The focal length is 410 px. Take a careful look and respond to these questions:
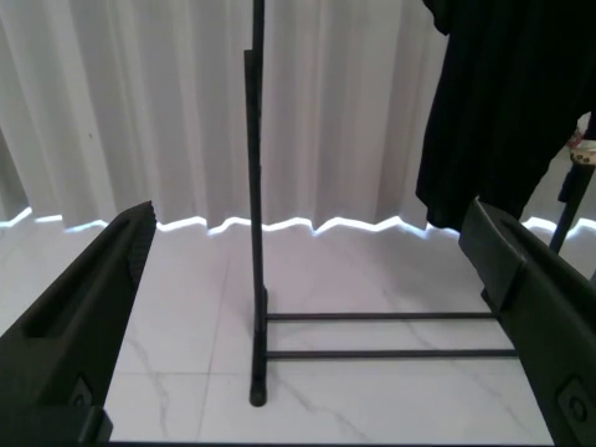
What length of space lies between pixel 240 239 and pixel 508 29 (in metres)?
1.037

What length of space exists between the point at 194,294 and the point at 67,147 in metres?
0.689

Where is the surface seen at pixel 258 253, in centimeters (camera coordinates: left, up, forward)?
(9.4, -7.2, 94.1)

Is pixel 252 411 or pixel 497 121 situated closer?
pixel 497 121

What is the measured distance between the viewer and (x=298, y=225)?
5.169 ft

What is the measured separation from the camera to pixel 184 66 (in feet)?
4.105

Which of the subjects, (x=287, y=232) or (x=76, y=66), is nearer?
(x=76, y=66)

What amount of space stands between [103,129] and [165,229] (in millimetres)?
417

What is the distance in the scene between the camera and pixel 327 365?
105.0 cm

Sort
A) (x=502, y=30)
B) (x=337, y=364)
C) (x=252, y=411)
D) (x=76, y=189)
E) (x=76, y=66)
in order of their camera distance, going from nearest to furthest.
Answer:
(x=502, y=30) < (x=252, y=411) < (x=337, y=364) < (x=76, y=66) < (x=76, y=189)

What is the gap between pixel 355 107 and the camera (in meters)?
1.380

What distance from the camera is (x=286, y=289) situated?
1.289m

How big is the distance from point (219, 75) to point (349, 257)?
0.759m

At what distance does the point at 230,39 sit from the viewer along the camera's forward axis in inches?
48.28

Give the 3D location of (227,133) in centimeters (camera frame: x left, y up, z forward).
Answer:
(24.6, 31.1, 138.3)

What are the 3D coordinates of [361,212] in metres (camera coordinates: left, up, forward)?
(-0.245, 0.040, 1.587)

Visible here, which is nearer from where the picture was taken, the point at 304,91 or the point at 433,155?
the point at 433,155

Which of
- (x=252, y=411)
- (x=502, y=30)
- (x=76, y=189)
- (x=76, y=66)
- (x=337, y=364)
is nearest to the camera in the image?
(x=502, y=30)

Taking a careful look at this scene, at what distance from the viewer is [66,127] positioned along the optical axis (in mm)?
1310

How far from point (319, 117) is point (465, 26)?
618 millimetres

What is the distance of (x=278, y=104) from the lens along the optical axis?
134.2cm

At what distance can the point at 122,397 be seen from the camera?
932mm

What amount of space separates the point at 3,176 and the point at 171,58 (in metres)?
0.818
